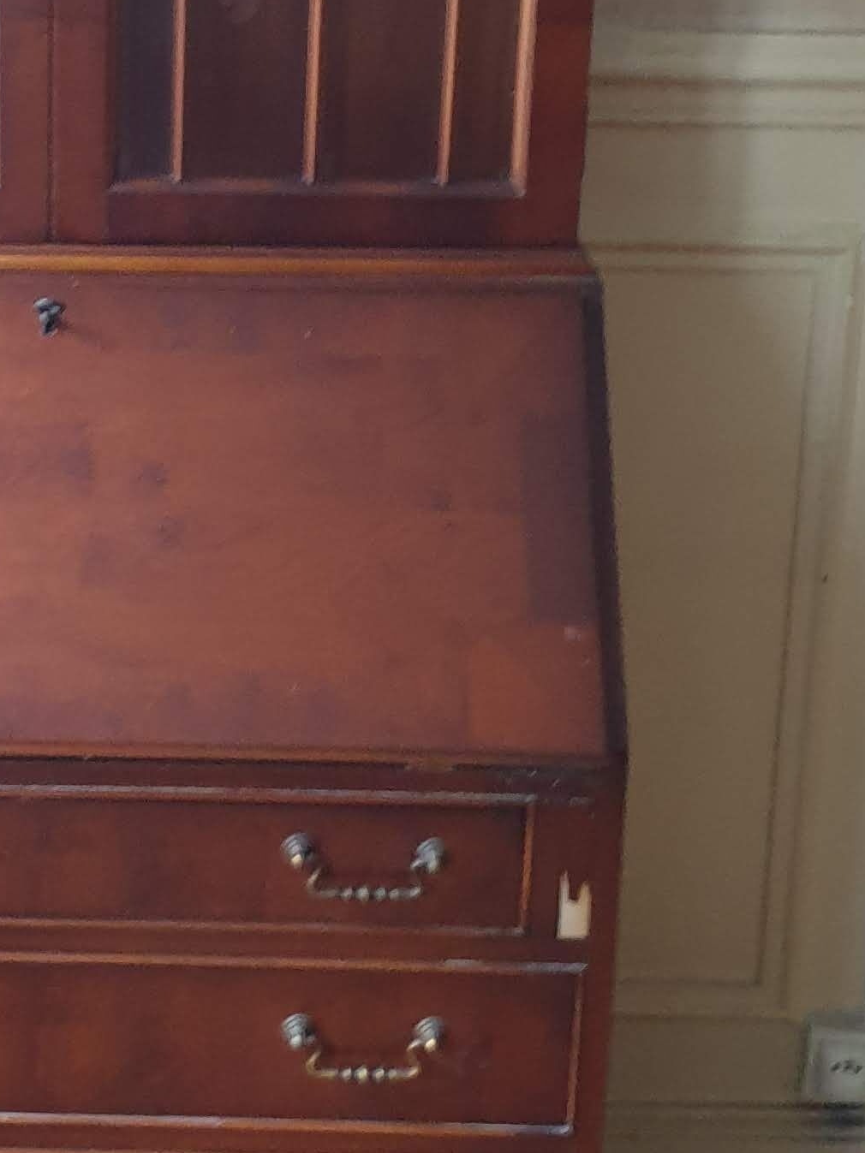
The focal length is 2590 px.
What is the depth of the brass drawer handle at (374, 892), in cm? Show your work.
Edge pixels: (281, 856), (448, 862)
Real span ≈ 11.1 cm
Apparent span = √((448 - 281)² + (862 - 856)²) = 167 px
Depth = focal length × real span / apparent span = 2590 × 11.1 / 167 = 172.1 cm
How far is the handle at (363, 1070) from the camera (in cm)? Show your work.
Edge pixels: (281, 1040), (446, 1043)
Real span ≈ 11.3 cm
Apparent span = √((446 - 281)² + (1043 - 1040)²) = 165 px
Depth = focal length × real span / apparent span = 2590 × 11.3 / 165 = 177.4 cm
